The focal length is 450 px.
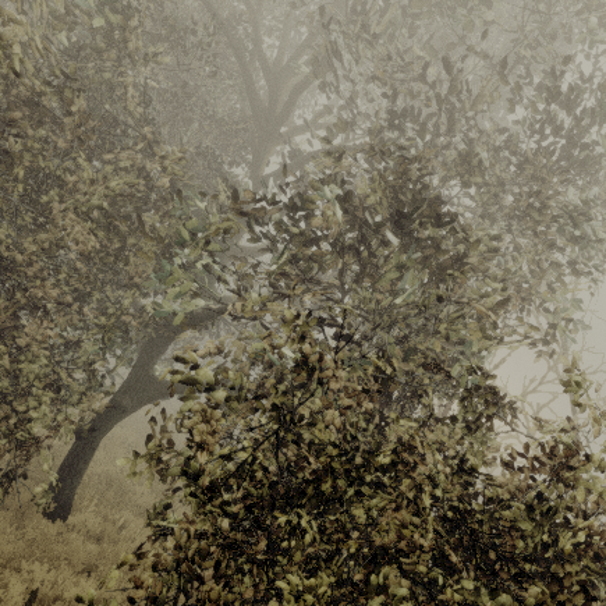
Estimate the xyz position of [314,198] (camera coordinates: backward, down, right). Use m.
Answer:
(-4.72, -1.12, 0.13)

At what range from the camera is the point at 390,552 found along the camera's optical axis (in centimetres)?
280

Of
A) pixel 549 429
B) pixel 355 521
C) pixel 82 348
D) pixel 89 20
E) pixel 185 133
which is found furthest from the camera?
pixel 185 133

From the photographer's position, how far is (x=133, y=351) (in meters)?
8.74

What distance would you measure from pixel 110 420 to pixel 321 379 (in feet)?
22.5

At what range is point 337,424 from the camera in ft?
8.48

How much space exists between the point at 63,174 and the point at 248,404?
3.62m

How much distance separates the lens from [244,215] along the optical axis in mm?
4516

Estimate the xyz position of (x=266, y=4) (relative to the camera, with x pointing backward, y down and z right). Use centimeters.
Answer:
(-1100, -746, -87)

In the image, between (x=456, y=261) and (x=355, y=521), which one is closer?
(x=355, y=521)

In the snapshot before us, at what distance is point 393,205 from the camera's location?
5145 mm

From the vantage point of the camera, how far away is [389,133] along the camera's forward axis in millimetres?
6395

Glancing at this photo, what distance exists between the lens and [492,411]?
135 inches

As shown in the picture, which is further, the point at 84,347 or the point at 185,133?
the point at 185,133

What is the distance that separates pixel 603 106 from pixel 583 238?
163 cm

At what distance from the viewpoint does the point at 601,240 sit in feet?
17.7

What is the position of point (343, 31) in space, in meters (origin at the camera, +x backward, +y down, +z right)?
(-6.77, -4.23, 0.65)

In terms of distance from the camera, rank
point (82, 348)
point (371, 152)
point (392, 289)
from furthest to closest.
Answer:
1. point (82, 348)
2. point (392, 289)
3. point (371, 152)

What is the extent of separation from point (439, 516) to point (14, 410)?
5801 millimetres

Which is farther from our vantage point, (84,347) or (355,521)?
(84,347)

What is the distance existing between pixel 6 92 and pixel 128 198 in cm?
171

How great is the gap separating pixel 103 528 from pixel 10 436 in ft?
8.52

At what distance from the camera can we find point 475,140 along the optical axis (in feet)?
19.6
